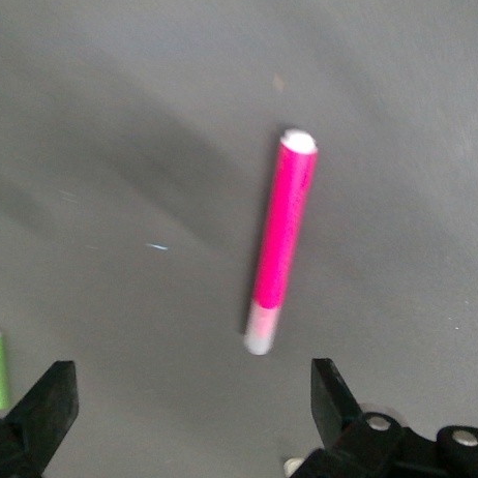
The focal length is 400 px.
- You're looking through the wrist camera. How would you move to aim straight at the pink marker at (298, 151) in centimeters? Reply in plain English.
- Slide 4.7cm to the right and 9.8cm up.
- Can you tell how far the pink marker is from the camera in centimeters? Reply in plain English.
- The depth is 18.7cm.
